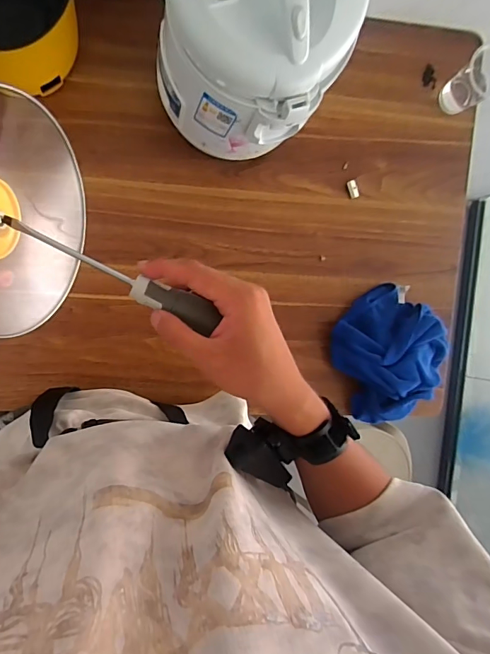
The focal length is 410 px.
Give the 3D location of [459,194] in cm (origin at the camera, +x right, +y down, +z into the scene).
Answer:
(34.6, -21.2, 77.4)

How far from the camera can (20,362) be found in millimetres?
568

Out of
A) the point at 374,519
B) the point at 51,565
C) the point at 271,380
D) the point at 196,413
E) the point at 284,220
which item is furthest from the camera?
the point at 284,220

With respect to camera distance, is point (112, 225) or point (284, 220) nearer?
point (112, 225)

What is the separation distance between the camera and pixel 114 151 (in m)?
0.61

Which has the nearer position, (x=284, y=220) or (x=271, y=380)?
(x=271, y=380)

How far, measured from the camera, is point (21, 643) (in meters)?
0.18

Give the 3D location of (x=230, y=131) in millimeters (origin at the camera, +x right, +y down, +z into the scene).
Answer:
(-24, -239, 547)

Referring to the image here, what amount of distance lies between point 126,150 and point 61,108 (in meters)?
0.10

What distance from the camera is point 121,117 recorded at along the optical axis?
617 mm

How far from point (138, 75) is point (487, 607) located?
733 millimetres

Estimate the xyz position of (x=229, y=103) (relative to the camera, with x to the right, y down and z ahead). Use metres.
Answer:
(-0.022, -0.240, 0.482)

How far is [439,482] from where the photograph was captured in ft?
5.57

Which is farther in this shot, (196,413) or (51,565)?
(196,413)

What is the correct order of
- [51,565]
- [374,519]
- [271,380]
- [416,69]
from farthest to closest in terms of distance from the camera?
[416,69], [374,519], [271,380], [51,565]

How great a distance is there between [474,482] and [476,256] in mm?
817

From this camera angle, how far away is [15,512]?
27.9 cm

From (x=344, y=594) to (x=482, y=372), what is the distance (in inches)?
60.79

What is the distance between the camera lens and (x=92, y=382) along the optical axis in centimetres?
60.0

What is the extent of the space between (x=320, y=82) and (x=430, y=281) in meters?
0.40

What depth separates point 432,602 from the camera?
0.925ft

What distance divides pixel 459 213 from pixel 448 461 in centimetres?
122.8

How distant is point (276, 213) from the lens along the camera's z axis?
0.67 m
